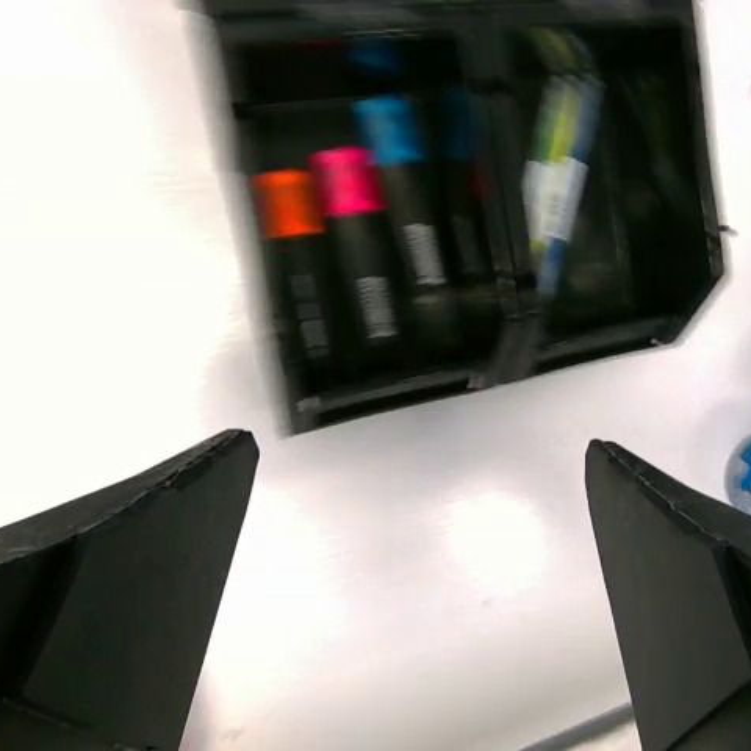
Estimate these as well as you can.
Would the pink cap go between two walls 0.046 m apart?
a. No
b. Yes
b.

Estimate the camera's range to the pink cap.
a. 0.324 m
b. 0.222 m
a.

